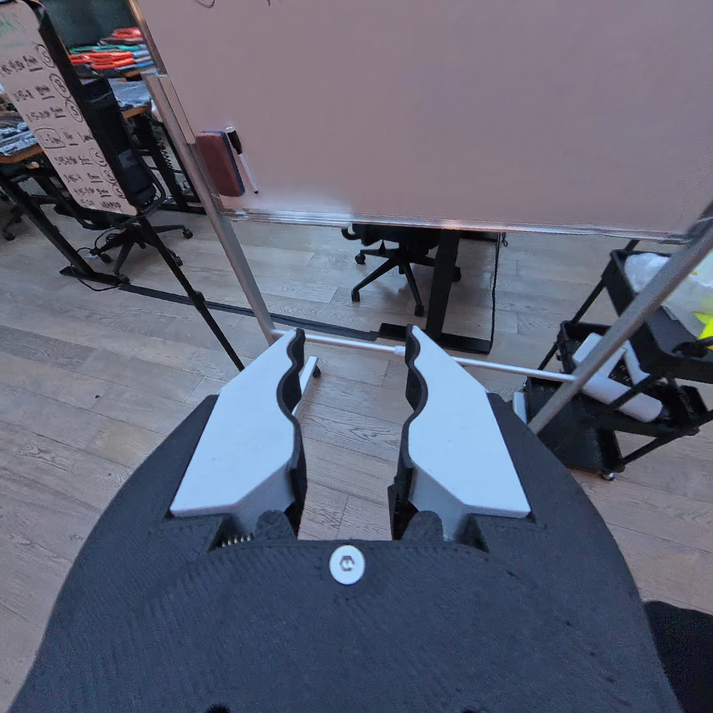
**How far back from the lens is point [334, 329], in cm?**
166.3 centimeters

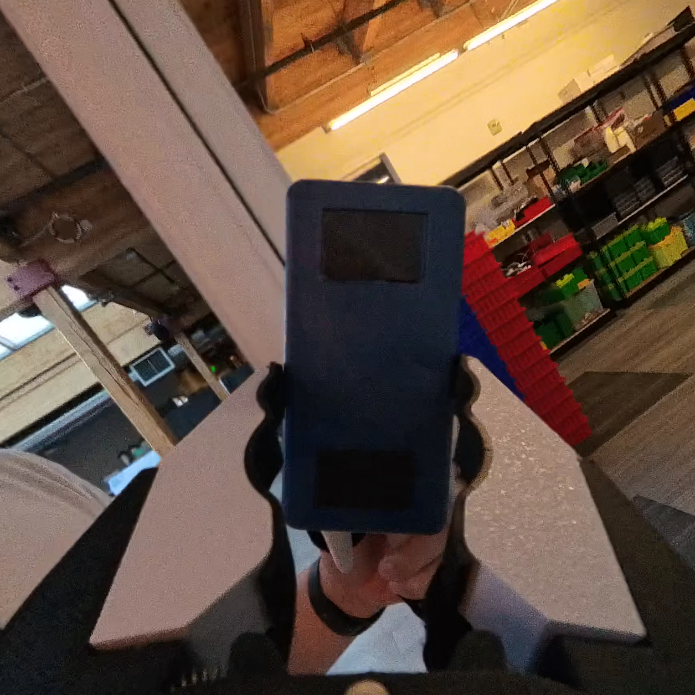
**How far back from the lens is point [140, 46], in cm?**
48.7 centimeters

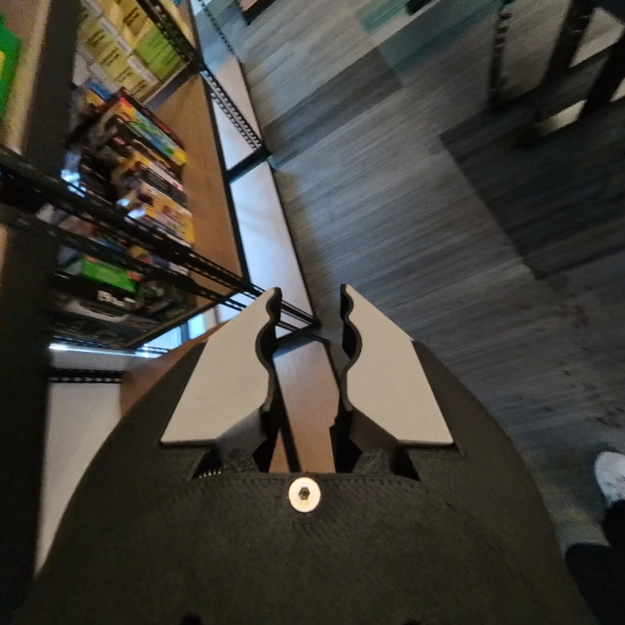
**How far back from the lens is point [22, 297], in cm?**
31.5 centimeters

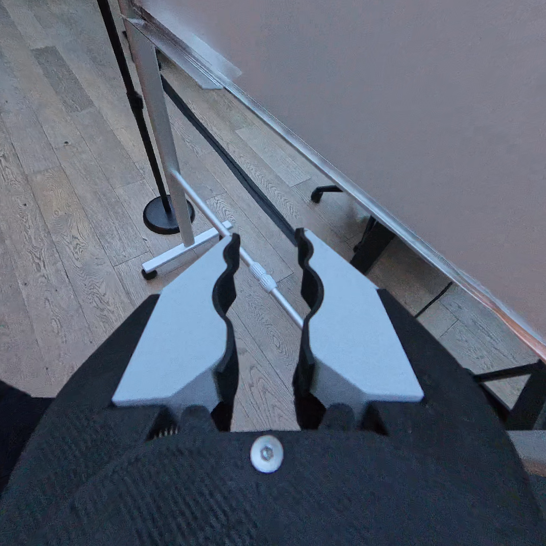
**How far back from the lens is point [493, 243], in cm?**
23.7 centimeters

